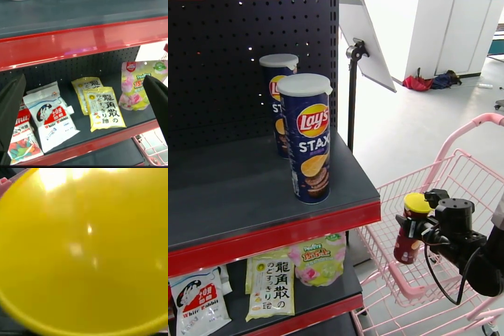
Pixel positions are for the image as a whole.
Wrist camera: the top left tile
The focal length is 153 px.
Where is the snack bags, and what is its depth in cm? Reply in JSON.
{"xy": [104, 107], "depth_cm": 57.8}
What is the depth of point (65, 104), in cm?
56.3
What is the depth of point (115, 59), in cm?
69.6
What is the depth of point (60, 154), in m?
0.498
